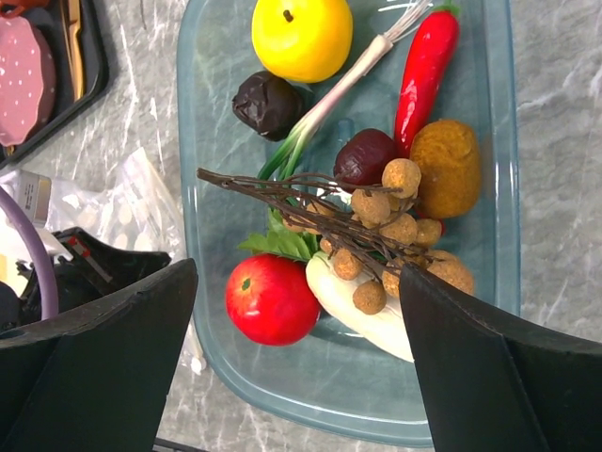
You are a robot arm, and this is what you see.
Which way must the teal tray at pixel (333, 383) move to reach the red chili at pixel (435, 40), left or right? -> right
Check this for me: is the red apple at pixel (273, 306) narrower than 10 centimetres? -> Yes
Versus the red chili, is the red apple further right or further left in the image? -> left
With the red apple as the reference, is the teal tray at pixel (333, 383) down or up on screen? -> down
with the red chili as reference, is the teal tray at pixel (333, 383) up or down in the image -> down
